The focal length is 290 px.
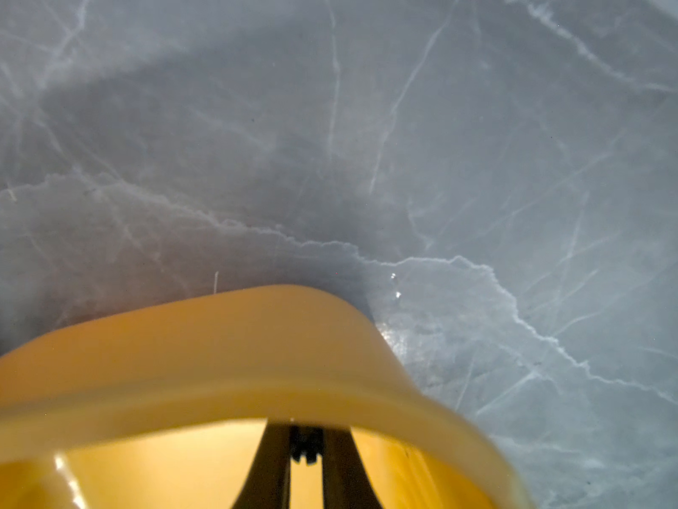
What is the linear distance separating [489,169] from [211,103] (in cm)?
9.3

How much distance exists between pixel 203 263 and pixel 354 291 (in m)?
0.055

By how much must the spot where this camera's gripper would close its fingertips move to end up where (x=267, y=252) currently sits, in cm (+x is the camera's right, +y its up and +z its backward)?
(-1.3, 4.8, -0.3)

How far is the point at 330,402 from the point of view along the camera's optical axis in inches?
1.51

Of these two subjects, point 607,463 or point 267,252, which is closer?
point 267,252

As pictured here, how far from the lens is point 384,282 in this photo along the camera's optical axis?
108 mm

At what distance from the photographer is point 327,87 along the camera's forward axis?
3.44 inches

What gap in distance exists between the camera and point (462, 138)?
9.8 centimetres

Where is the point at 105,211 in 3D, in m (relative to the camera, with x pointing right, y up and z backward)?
(-0.078, 0.013, -0.086)

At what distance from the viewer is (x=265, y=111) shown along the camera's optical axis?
3.39 inches

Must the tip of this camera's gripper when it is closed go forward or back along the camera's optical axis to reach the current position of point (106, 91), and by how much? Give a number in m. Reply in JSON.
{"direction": "back", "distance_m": 0.017}

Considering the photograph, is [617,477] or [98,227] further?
[617,477]

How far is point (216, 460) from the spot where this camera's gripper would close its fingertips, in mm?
53

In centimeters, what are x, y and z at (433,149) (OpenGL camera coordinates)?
(3.0, 3.2, -9.8)

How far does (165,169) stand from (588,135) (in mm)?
140

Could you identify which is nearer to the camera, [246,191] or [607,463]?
[246,191]

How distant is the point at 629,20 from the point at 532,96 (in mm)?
33

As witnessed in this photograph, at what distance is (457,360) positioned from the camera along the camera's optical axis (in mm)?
122

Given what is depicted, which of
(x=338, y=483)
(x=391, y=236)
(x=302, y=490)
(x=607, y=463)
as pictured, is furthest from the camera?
(x=607, y=463)

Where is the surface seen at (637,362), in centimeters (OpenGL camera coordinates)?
(12.1, -4.1, -13.4)

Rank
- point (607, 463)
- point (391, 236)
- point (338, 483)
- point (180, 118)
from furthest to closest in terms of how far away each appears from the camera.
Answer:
point (607, 463) > point (391, 236) > point (180, 118) > point (338, 483)

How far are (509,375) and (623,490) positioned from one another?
0.090 meters

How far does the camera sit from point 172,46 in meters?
0.077

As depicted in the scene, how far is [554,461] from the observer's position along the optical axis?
0.144 metres

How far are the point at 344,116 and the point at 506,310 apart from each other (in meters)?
0.091

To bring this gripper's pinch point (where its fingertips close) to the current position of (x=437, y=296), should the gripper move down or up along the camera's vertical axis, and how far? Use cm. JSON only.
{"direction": "up", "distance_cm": 3.3}

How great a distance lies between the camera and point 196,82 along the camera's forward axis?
0.266 feet
